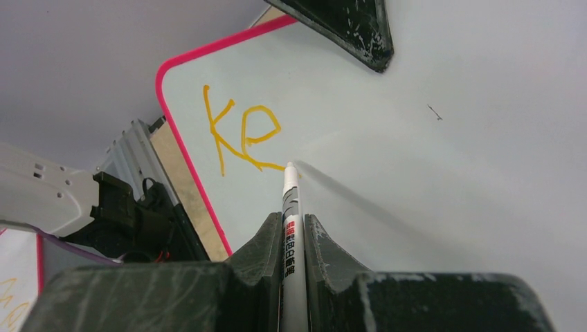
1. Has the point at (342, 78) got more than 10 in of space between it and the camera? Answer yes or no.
No
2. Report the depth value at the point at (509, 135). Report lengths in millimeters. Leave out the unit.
148
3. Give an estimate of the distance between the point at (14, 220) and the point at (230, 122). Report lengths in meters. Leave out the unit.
0.265
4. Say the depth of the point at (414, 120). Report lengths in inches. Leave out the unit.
6.3
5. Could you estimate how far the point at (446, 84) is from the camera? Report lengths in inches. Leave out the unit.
5.8
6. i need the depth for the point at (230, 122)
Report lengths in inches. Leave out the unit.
7.7
